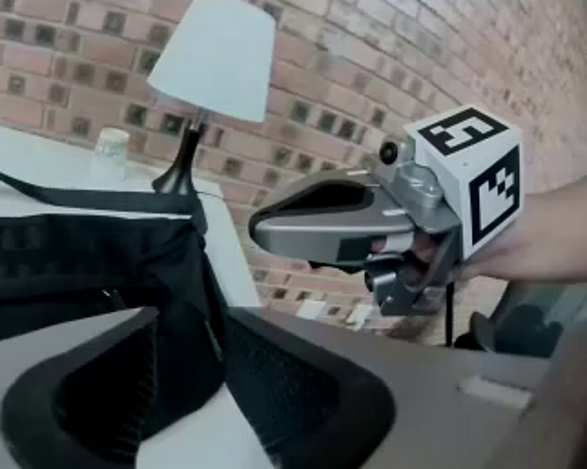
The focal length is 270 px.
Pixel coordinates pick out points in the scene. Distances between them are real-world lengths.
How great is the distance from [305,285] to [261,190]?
0.406 metres

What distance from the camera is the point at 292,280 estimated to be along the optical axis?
0.926 meters

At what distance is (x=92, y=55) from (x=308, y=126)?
20.31 inches

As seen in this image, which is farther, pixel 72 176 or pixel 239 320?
pixel 72 176

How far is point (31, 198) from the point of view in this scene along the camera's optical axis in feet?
0.854

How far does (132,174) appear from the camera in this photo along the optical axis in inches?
18.43

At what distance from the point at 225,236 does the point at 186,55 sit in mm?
293

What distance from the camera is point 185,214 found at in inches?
16.60

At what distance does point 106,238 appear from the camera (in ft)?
0.806

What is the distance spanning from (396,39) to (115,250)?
2.535ft

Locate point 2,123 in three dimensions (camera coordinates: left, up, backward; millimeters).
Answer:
(607, 222, -332)

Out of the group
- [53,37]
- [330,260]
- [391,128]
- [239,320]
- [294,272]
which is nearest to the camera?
[239,320]

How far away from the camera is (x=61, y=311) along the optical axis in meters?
0.157

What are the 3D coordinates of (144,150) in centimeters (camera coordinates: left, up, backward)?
(31.6, 18.0, -51.6)

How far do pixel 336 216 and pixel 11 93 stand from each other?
0.659 meters

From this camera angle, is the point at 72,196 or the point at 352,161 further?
the point at 352,161

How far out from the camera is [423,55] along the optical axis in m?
0.672

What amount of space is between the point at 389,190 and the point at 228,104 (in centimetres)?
27.2

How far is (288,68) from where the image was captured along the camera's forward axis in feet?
1.797

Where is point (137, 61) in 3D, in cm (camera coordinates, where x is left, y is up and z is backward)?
(28.6, 34.2, -40.7)

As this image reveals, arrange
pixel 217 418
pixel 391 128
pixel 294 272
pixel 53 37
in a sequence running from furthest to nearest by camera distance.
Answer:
pixel 294 272, pixel 391 128, pixel 53 37, pixel 217 418

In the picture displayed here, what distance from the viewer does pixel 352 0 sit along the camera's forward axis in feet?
1.705

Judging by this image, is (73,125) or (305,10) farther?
(305,10)
